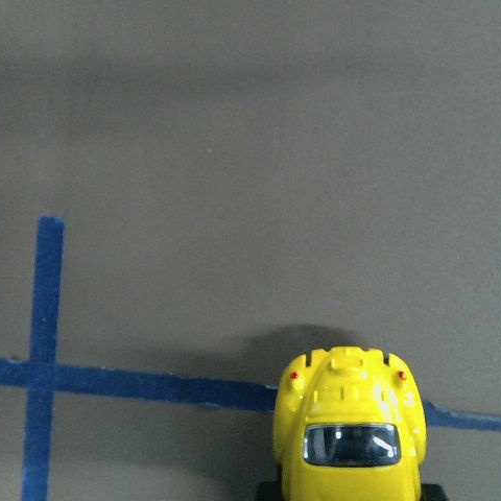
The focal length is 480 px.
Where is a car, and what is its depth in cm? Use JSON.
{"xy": [349, 418], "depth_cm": 13.3}
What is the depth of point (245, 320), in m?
0.177
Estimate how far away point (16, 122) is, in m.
0.178
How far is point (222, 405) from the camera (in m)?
0.177
